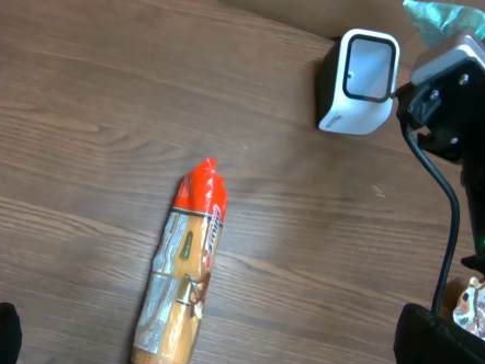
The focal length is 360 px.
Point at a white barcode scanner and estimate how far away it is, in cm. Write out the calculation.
Pixel: (356, 81)
Edge pixels: (349, 133), (362, 29)
Size in pixels = √((362 − 349)² + (133 − 29)²) = 105 px
Physical size ≈ 13.8 cm
Depth = focal length × physical size / size in pixels = 360 × 13.8 / 105 = 47.3 cm
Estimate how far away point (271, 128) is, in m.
0.52
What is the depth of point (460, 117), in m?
0.27
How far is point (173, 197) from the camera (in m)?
0.47
